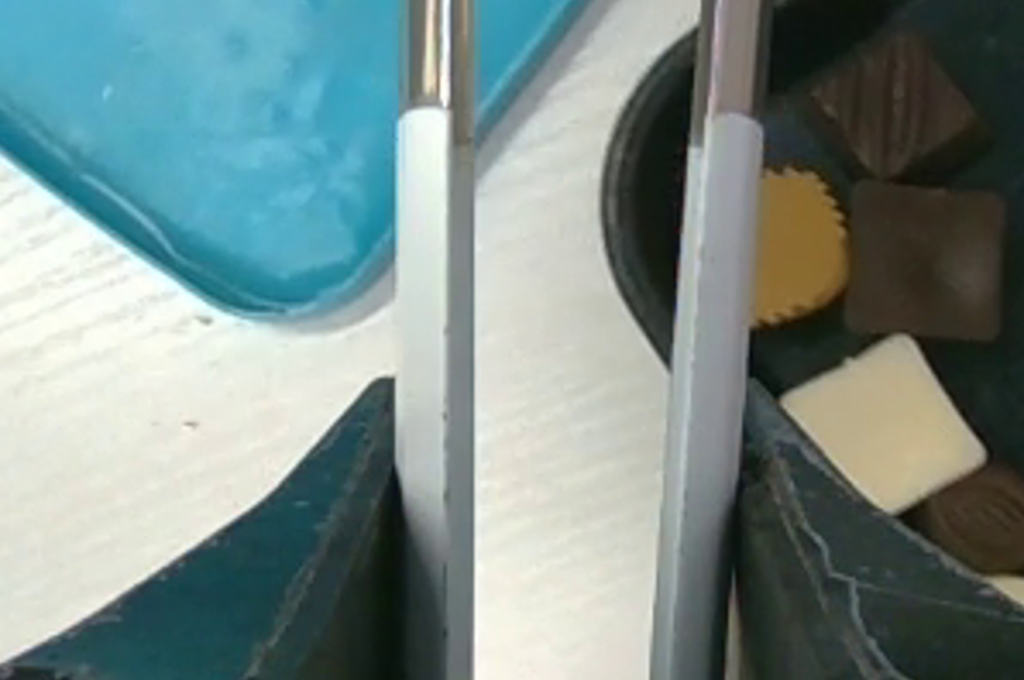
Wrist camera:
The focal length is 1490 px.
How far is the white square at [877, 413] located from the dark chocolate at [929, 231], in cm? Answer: About 3.4 centimetres
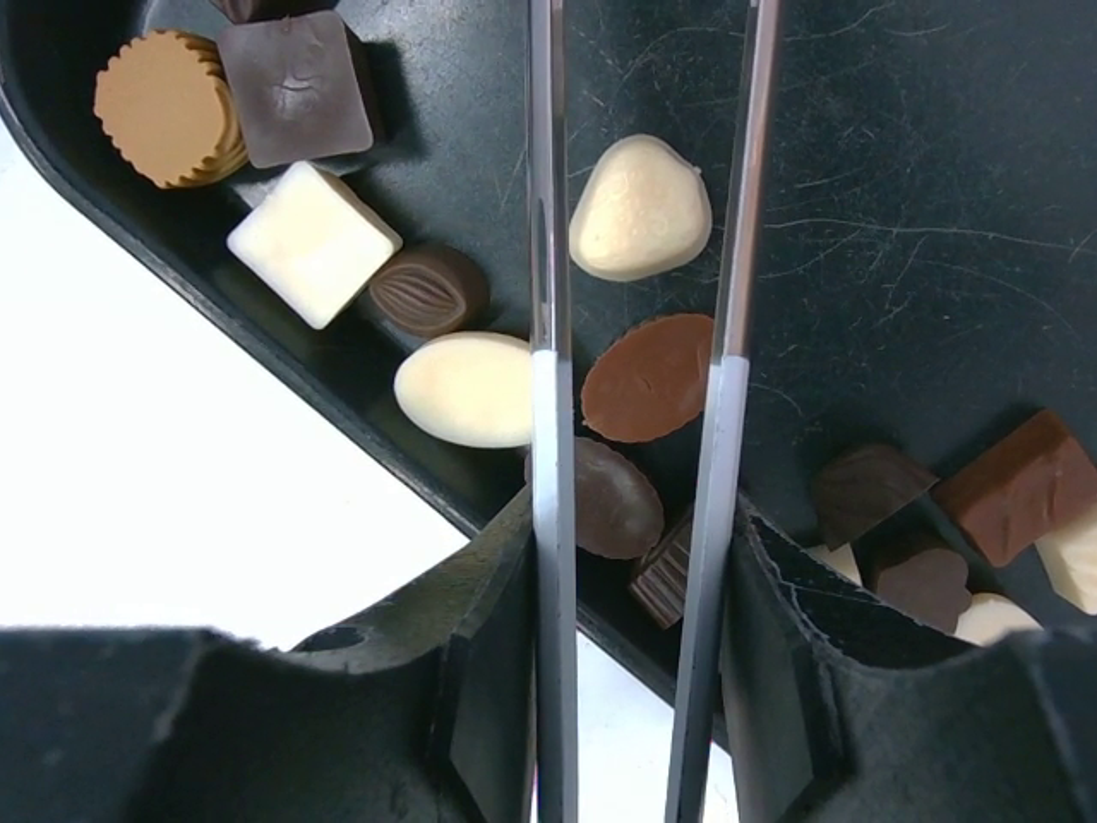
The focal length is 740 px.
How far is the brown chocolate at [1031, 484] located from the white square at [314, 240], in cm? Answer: About 17.1 centimetres
